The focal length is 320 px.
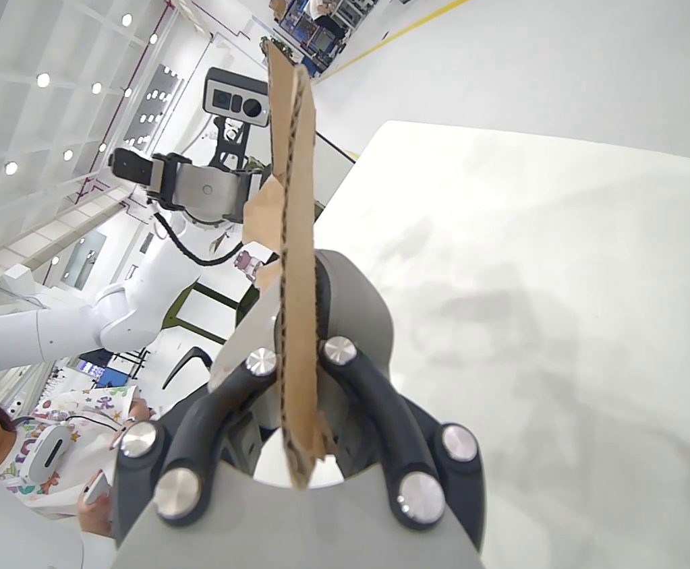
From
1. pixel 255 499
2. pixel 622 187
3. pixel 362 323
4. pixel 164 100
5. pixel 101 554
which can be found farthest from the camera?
pixel 164 100

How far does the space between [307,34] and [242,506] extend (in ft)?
15.087

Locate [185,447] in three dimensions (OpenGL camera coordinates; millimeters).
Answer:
(-33, -34, -64)

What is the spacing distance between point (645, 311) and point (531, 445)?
0.104m

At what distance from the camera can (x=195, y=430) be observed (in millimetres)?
68

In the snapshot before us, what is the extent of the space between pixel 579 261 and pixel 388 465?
23.4cm

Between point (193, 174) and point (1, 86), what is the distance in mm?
5722

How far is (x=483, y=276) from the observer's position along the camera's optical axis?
29.7 cm

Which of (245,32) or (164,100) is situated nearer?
(245,32)

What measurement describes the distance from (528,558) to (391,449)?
0.189 m

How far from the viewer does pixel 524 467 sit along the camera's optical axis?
206 millimetres

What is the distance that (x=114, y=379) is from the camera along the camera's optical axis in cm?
461.9

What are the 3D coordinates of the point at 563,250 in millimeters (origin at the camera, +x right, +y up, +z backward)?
(162, 26, -246)

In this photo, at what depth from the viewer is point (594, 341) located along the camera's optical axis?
20.5 cm

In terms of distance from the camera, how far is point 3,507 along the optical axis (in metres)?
0.345

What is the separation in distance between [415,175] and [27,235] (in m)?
6.928

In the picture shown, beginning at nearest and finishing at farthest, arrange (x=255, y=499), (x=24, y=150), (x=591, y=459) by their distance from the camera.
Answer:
1. (x=255, y=499)
2. (x=591, y=459)
3. (x=24, y=150)

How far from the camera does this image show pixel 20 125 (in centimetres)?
384.1

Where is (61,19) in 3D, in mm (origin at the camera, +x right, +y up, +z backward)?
(-3824, 3603, -3542)

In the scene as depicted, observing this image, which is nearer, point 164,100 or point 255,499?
point 255,499

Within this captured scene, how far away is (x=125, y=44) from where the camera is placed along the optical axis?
489.8 cm

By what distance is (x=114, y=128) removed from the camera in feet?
18.429

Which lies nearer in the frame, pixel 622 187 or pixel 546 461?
pixel 546 461
